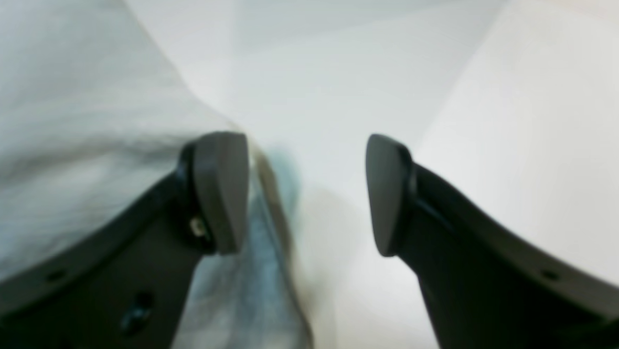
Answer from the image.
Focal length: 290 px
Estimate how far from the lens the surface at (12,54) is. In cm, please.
14.8
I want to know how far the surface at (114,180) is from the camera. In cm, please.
13.0
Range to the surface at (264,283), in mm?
142
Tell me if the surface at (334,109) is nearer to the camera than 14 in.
yes
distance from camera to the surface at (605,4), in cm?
22.1
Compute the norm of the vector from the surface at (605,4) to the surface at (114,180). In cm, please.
35.8
